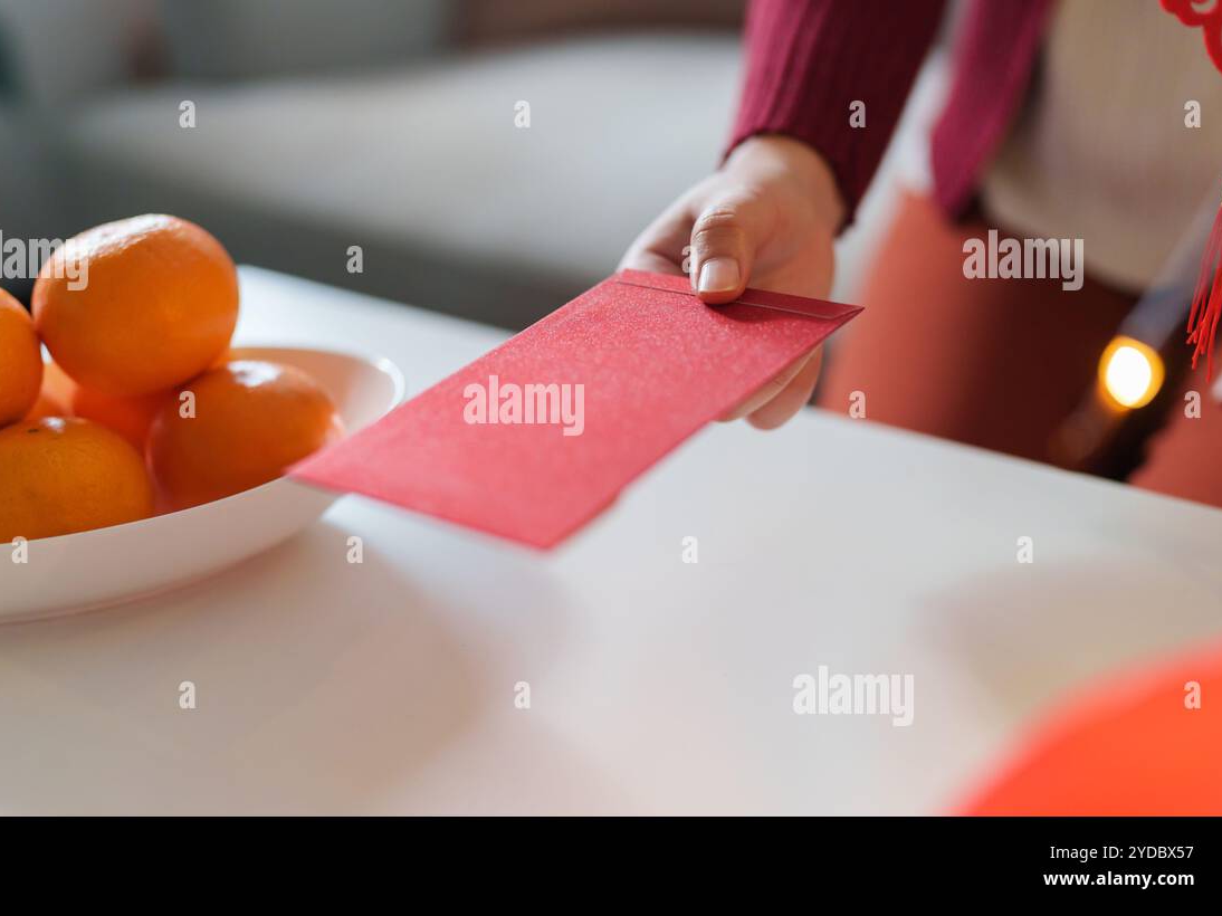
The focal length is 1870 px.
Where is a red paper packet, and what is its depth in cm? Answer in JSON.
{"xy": [586, 413], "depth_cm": 52.7}
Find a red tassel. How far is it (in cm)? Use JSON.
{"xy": [1214, 282], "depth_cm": 58.8}
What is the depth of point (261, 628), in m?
0.62
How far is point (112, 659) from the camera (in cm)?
61.0
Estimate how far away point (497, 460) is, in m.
0.50
